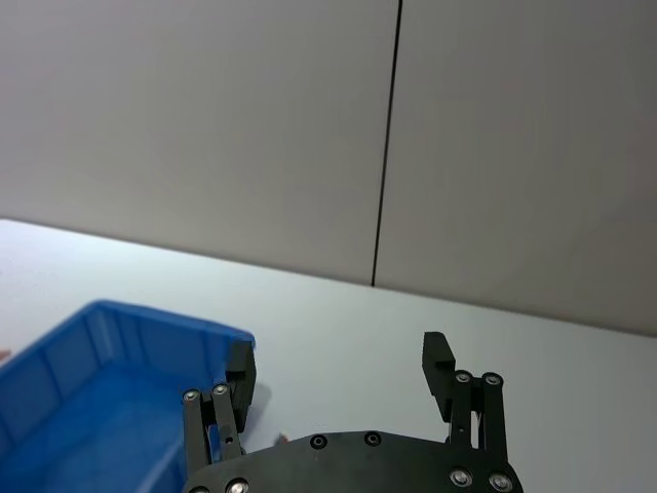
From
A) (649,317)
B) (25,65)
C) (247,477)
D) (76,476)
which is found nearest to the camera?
(247,477)

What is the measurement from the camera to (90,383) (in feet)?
1.287

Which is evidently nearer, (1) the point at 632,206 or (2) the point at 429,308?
(1) the point at 632,206

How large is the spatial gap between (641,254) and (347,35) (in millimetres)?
417

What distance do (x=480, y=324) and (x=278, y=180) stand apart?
324mm

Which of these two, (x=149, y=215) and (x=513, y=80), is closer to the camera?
(x=513, y=80)

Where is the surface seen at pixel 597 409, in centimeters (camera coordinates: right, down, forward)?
(26.5, 15.8, 39.1)

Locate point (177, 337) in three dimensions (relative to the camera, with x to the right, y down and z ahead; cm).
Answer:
(-14.2, 8.6, 38.4)

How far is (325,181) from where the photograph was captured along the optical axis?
0.534 metres

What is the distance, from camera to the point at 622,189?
435 millimetres

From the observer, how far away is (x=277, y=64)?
487 millimetres

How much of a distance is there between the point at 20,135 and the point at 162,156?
256mm

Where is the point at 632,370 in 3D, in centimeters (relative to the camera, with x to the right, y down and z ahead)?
(33.6, 13.5, 44.0)

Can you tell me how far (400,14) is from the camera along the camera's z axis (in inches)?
17.01

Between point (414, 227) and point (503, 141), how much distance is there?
147 millimetres

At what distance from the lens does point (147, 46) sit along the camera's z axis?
52.2 cm

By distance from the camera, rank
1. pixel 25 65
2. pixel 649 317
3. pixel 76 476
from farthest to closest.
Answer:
pixel 25 65 > pixel 649 317 > pixel 76 476

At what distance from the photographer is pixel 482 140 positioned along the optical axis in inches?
17.97

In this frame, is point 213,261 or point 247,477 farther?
point 213,261

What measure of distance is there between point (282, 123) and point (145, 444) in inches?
15.06

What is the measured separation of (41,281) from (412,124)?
1.762ft

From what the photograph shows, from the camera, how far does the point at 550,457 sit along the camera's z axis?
343mm

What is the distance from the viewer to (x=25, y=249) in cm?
63.0
